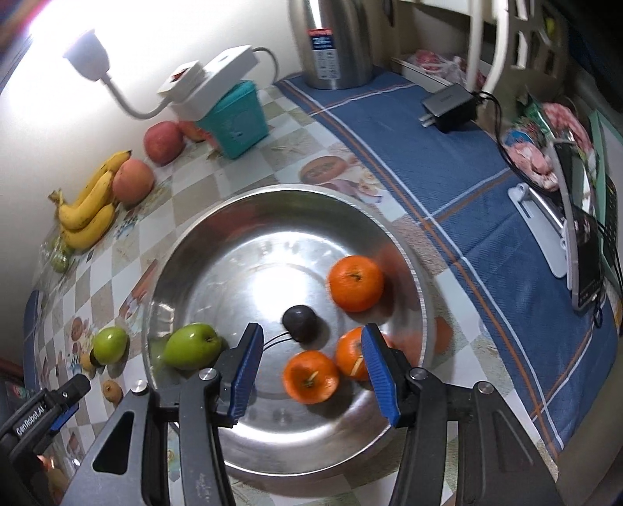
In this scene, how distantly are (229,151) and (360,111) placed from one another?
188 mm

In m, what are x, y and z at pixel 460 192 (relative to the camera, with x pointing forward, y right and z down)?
(0.201, 0.153, -0.077)

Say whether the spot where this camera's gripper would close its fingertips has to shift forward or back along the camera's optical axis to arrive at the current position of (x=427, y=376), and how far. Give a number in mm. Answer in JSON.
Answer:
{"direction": "back", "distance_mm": 58}

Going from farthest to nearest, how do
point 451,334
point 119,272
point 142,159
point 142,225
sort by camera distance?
point 142,159
point 142,225
point 119,272
point 451,334

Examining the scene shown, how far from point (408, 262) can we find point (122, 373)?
31.8cm

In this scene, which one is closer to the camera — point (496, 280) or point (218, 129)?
point (496, 280)

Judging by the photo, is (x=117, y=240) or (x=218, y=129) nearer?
(x=218, y=129)

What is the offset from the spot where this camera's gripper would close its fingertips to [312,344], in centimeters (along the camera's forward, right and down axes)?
(4.7, 0.1, 2.2)

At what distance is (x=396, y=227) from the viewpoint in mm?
198

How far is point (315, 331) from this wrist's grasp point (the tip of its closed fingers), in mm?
52

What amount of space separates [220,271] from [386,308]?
0.151 m

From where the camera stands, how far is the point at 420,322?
0.139m

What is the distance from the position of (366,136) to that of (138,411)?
0.314 metres

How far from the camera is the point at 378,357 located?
0.088 metres

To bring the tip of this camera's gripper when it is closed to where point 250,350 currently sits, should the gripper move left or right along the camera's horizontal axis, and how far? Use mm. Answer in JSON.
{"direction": "left", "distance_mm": 26}

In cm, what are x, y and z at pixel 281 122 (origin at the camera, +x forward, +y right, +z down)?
(29.8, -4.2, -21.1)

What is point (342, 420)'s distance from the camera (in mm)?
147

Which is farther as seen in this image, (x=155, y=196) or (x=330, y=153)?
(x=155, y=196)

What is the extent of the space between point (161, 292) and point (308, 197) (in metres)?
0.160

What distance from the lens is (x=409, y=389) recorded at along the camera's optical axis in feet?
0.233

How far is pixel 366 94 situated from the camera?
0.296 m

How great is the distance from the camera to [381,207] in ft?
0.687

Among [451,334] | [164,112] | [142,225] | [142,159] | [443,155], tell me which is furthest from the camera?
[142,159]

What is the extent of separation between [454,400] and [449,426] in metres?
0.114

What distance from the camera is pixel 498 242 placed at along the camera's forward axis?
6.81 inches

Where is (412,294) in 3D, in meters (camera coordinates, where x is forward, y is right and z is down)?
(0.149, 0.069, 0.018)

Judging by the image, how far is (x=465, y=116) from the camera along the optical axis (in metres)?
0.211
